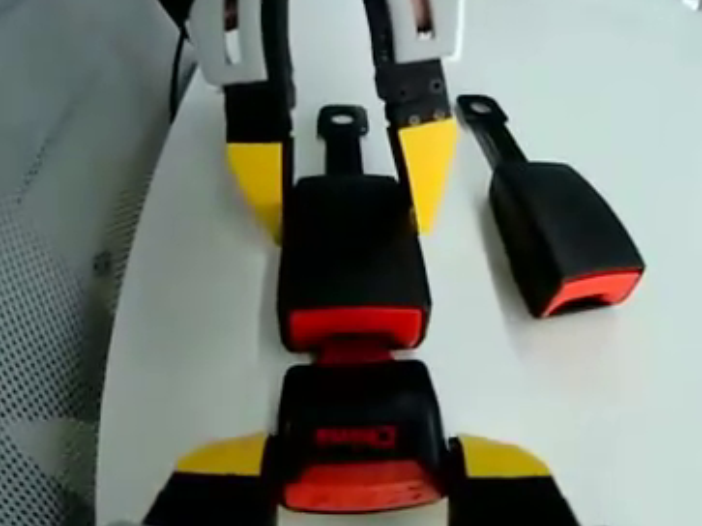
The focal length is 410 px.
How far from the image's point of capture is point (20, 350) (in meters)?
0.134

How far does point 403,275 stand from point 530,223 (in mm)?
61

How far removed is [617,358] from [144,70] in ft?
1.086

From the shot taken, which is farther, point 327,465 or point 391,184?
point 391,184

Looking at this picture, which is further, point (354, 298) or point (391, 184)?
point (391, 184)

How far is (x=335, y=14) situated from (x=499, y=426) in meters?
0.364

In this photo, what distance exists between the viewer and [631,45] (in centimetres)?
35.9

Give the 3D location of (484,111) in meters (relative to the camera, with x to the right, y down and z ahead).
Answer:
(0.083, -0.094, 0.234)

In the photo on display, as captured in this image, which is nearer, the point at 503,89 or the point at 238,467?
the point at 238,467

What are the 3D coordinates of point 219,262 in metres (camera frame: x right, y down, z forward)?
(-0.058, 0.000, 0.174)

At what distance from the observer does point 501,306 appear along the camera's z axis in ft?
0.529

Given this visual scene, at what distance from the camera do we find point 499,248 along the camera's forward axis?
0.584 feet

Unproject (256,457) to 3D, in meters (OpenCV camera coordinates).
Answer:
(-0.024, 0.049, 0.093)

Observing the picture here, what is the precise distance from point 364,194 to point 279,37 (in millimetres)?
70

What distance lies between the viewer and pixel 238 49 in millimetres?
129

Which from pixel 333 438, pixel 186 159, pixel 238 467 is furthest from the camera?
pixel 186 159

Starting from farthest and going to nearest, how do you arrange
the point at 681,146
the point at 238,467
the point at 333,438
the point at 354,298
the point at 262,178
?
the point at 681,146
the point at 262,178
the point at 354,298
the point at 333,438
the point at 238,467

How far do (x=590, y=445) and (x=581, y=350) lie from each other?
4.0cm

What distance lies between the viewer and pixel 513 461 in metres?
0.089

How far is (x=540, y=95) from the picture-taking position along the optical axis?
258mm

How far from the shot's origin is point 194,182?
202 mm

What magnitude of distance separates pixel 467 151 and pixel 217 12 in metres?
0.150

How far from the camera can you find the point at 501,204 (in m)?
0.174
